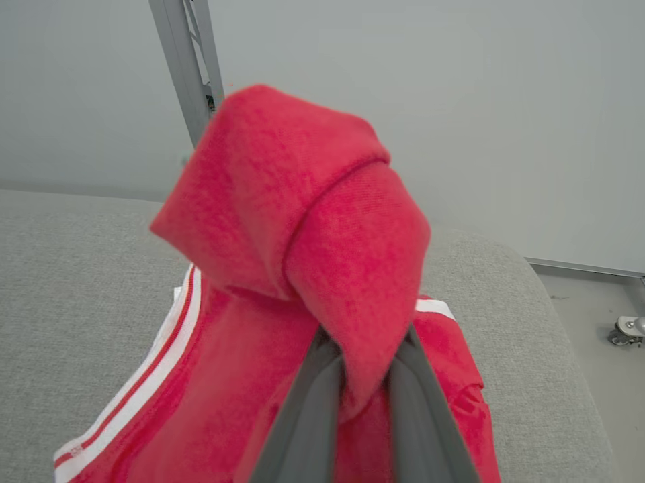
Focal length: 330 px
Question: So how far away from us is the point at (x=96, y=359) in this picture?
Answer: Approx. 0.238 m

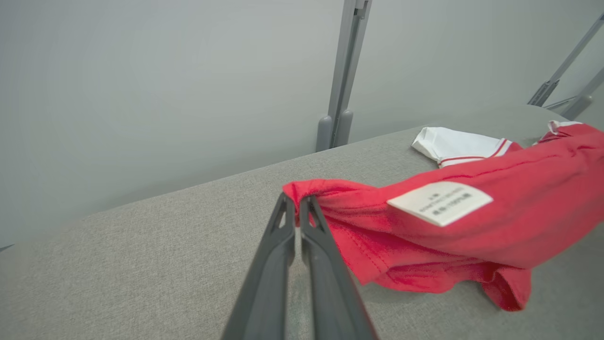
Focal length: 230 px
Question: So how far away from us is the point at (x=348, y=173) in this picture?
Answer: Approx. 0.349 m

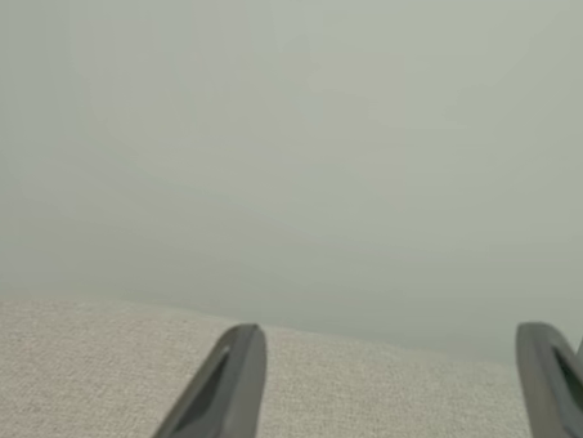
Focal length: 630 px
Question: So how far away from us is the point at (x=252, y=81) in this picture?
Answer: Approx. 0.700 m

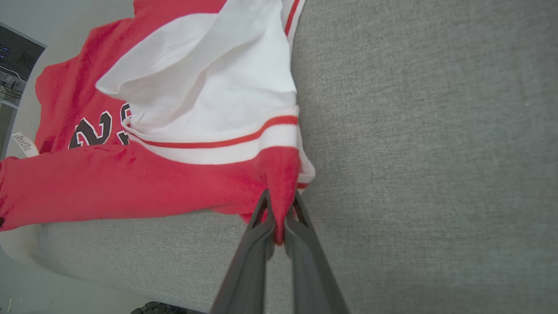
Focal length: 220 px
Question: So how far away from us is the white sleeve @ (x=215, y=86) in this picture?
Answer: Approx. 0.141 m

